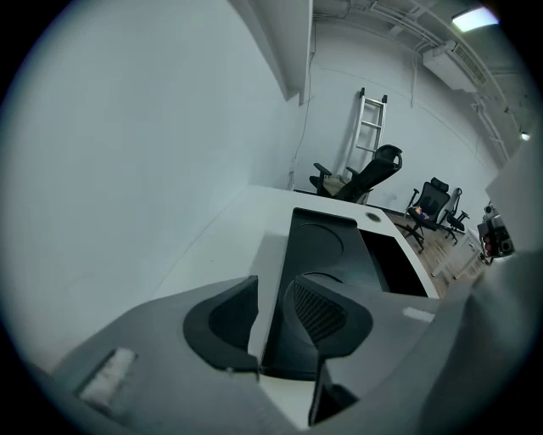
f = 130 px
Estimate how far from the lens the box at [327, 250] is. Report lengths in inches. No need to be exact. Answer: 7 inches
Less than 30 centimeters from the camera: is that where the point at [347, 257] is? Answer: yes
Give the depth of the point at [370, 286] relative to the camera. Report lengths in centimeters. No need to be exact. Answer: 12 centimeters
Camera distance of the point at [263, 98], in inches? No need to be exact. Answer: 18 inches
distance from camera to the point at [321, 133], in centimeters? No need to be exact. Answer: 159 centimeters
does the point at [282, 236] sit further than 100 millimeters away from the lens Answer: yes
